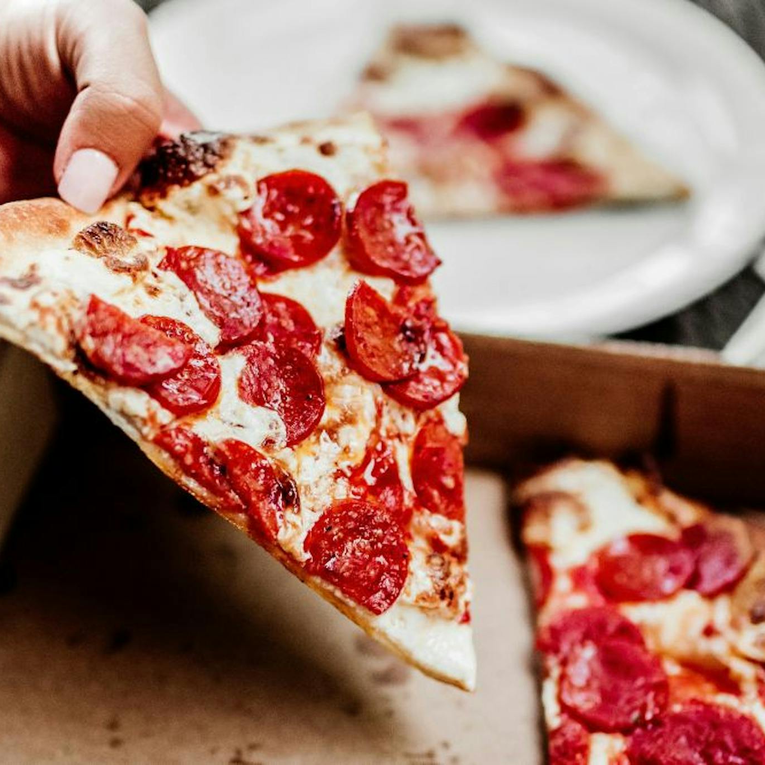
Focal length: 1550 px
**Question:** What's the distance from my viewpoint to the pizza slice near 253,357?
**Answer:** 17.3 inches

